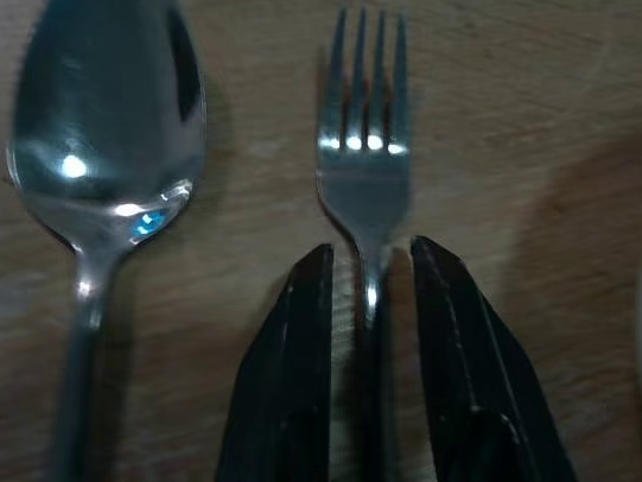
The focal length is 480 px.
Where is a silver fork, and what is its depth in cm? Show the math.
Location: (363, 152)
Edges: (363, 11), (363, 458)
Size in pixels = 458 − 11 = 447 px
True size ≈ 10.7 cm
Depth = focal length × true size / size in pixels = 480 × 10.7 / 447 = 11.5 cm
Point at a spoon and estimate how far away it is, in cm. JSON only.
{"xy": [106, 152], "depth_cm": 10.0}
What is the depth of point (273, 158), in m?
0.12
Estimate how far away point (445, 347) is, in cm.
7.5
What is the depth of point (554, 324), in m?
0.11
